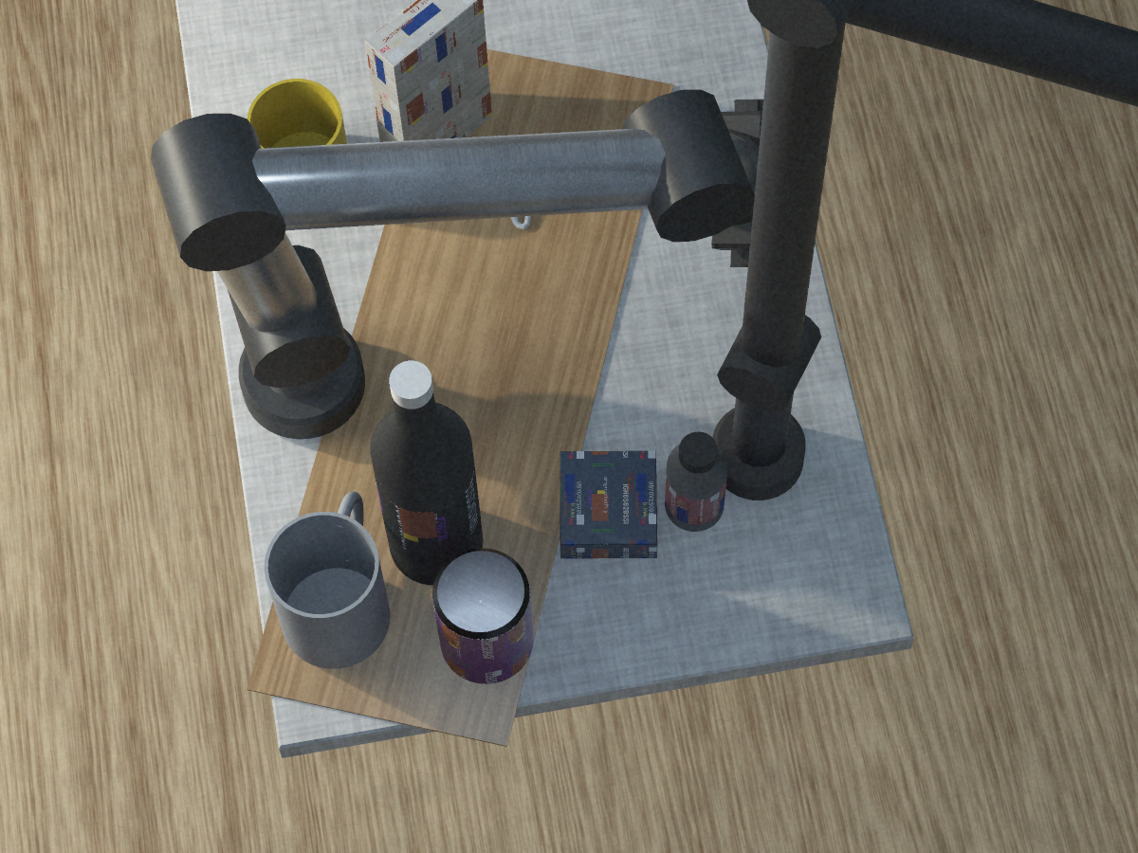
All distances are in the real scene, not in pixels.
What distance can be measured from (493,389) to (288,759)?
2.839 ft

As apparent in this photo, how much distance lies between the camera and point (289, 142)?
7.606ft

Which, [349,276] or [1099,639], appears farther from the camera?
[1099,639]

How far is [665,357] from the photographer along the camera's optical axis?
2.230m

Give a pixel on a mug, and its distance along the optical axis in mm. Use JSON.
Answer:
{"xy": [328, 582], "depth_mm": 2143}

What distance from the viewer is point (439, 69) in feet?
7.195

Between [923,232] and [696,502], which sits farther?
[923,232]

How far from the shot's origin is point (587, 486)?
7.043ft

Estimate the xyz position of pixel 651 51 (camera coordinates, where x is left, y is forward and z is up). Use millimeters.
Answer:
(-73, 2356, 330)

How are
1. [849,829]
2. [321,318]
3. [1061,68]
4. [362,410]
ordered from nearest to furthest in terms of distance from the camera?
1. [1061,68]
2. [321,318]
3. [362,410]
4. [849,829]

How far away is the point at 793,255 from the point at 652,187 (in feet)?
0.552

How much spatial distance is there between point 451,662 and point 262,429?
269 millimetres

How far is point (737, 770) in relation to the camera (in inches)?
115.47

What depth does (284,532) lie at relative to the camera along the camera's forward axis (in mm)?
2047

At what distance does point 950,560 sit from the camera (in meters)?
3.033

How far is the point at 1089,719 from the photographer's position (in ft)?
9.682

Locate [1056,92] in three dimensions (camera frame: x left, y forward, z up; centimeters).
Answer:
(-59.9, 328.9, 41.1)

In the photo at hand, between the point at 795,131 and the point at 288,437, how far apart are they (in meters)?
0.666
